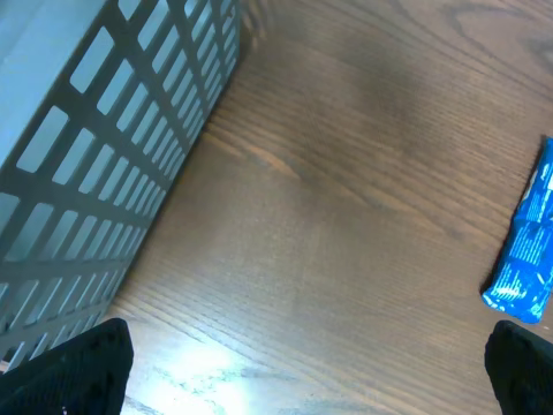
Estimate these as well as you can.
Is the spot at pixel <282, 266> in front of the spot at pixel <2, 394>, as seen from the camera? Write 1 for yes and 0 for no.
0

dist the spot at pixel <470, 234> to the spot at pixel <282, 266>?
Roughly 19.9 centimetres.

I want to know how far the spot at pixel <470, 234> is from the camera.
The depth is 37.5 centimetres.

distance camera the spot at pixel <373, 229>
I'd say 37.6 centimetres.

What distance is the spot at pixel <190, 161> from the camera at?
Maybe 38.7 centimetres.

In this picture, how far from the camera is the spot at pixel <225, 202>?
Its depth is about 38.0 centimetres.

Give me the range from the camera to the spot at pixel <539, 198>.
Roughly 35.9 centimetres.

